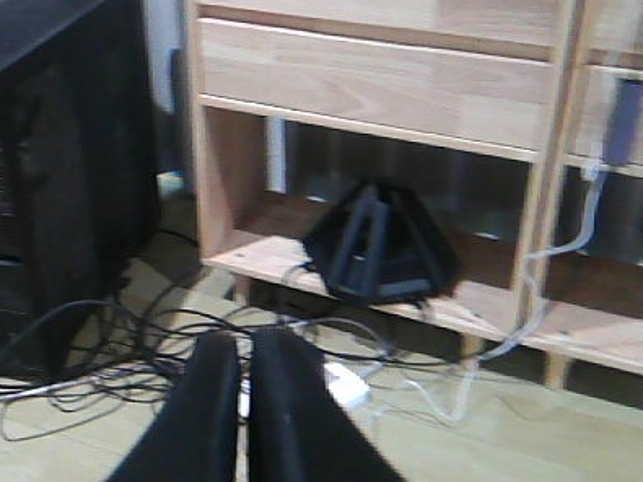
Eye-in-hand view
Q1. Estimate how far from the lens the point at (236, 204) is.
A: 3 ft
B: 5 ft
C: 4 ft
A1. B

Q2. How far is the point at (625, 220) from where the picture was taken?
A: 5 ft
B: 28 ft
C: 16 ft
D: 9 ft
A2. A

Q3. depth of the point at (111, 163)
A: 5 ft
B: 2 ft
A3. A

